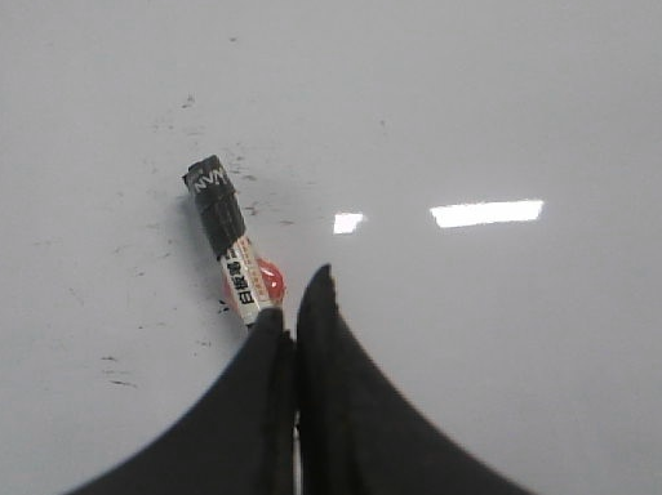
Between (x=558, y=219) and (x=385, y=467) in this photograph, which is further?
(x=558, y=219)

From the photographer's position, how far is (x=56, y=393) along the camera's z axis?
31.6 centimetres

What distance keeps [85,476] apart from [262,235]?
5.76 inches

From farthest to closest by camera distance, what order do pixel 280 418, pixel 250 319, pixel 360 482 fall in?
pixel 250 319 → pixel 280 418 → pixel 360 482

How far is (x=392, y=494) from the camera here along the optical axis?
6.4 cm

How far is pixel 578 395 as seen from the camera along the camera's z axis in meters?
0.329

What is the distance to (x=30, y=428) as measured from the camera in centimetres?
31.5

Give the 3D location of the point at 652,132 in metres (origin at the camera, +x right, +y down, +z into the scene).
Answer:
(0.166, -0.060, 0.336)

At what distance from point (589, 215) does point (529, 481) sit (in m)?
0.136

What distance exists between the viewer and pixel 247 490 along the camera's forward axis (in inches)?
2.44

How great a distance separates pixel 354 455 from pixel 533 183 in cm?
28.5

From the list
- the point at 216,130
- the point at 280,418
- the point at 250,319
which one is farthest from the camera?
the point at 216,130

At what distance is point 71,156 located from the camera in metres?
0.320

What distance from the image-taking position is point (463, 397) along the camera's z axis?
32.7 cm

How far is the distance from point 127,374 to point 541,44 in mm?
273

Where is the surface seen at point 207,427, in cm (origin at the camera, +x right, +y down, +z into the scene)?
(-1.5, 2.2, 8.0)

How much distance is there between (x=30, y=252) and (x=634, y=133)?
0.316 m

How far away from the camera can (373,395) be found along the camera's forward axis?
0.088 metres

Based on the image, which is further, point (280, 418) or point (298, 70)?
point (298, 70)

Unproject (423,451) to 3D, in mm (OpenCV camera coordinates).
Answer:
(10, 23, 74)

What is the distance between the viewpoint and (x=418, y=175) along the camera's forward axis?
0.329 metres

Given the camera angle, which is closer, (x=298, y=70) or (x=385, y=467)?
(x=385, y=467)

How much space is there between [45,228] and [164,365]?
0.092 metres
